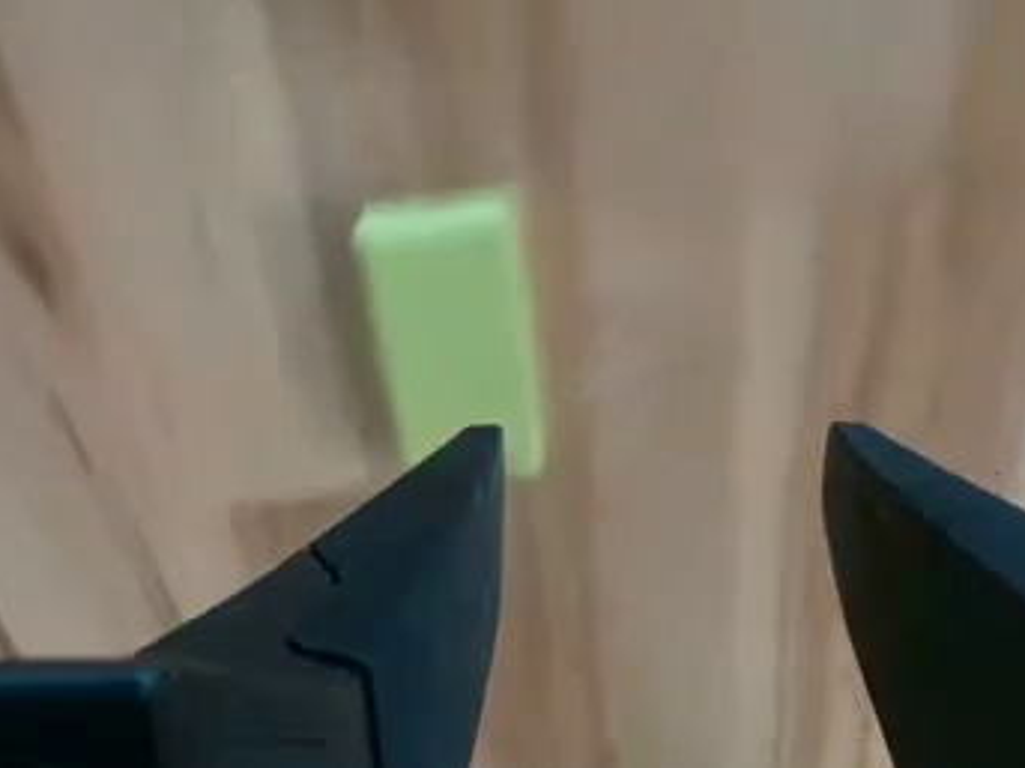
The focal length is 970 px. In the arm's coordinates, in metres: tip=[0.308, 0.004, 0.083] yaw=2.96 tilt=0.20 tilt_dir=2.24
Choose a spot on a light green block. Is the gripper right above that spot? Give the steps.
Light green block: pixel (434, 246)
Going straight down, the gripper lands at: (562, 165)
Gap right in the image ≈ -0.027 m
Gap up in the image ≈ -0.010 m
Image right, in the arm's axes = (cos(yaw), sin(yaw)) = (cos(2.96), sin(2.96)) = (-0.984, 0.181)
Image up, in the arm's axes = (-sin(yaw), cos(yaw)) = (-0.181, -0.984)
Move = gap right × image right + gap up × image up = -0.027 × (-0.984, 0.181) + (-0.010) × (-0.181, -0.984) = (0.028, 0.005) m
New position = tip + move = (0.308, 0.004) + (0.028, 0.005) = (0.336, 0.009) m
Distance to move = √(0.028² + 0.005²) = 0.028 m
Lined up (within 0.02 m)? 0.028 ≥ 0.02, so no
